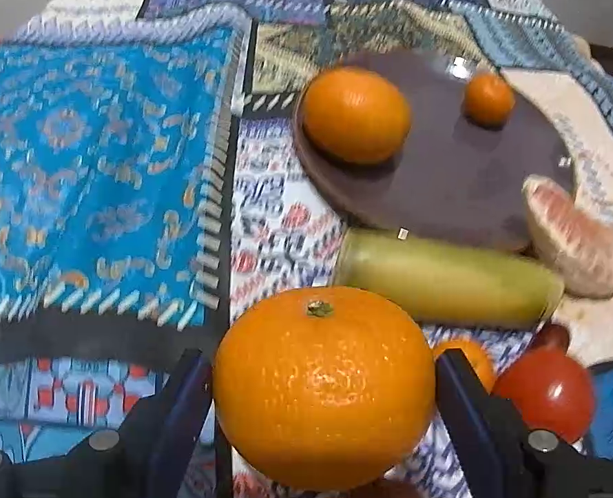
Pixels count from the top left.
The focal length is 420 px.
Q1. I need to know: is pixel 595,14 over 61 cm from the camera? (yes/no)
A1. yes

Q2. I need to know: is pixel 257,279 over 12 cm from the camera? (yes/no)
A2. yes

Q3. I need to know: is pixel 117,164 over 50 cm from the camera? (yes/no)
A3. no

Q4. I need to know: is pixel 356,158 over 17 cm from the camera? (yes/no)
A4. yes

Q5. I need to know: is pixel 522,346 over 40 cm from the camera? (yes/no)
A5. no

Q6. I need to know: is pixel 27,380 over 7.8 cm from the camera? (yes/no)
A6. yes

